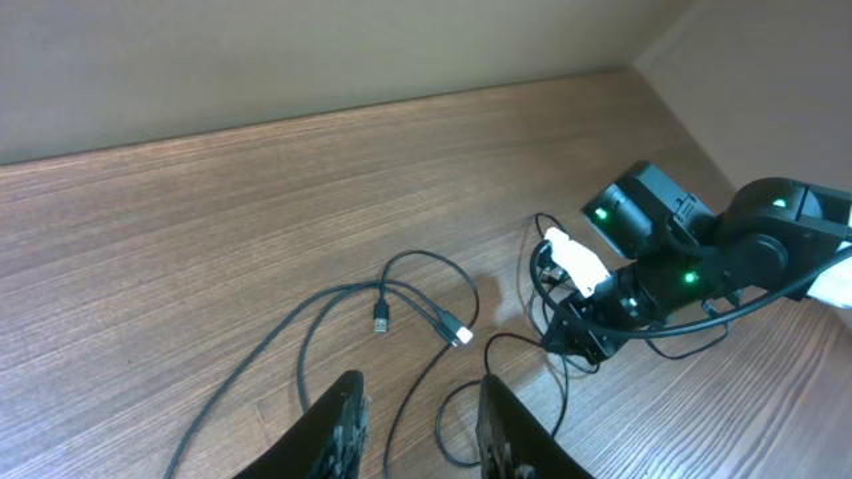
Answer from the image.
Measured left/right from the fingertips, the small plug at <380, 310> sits 5 cm to the left.
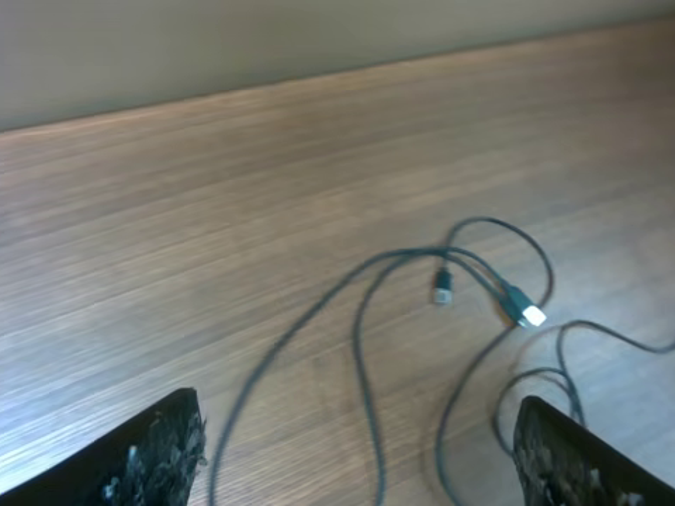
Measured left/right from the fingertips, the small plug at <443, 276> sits 7 cm to the right.
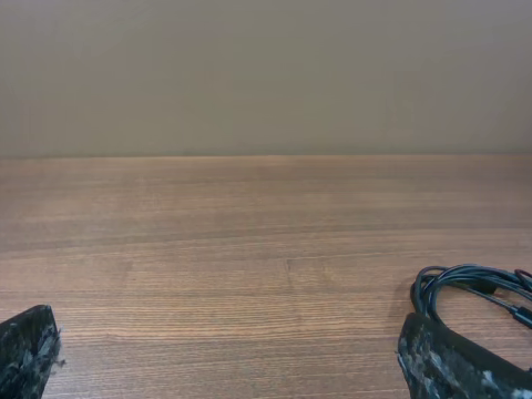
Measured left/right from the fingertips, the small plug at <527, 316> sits 26 cm to the right.
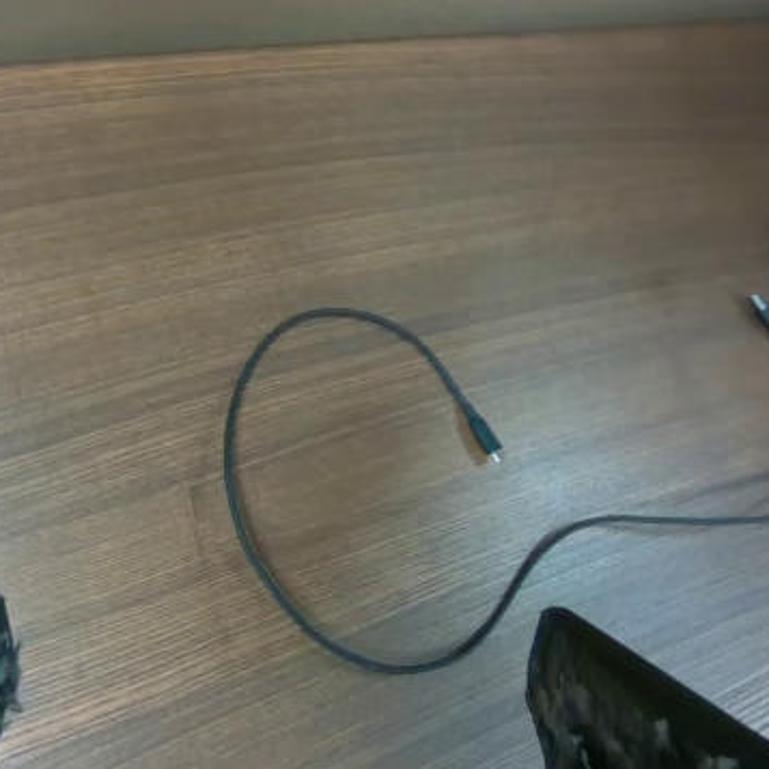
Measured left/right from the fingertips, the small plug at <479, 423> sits 13 cm to the right.
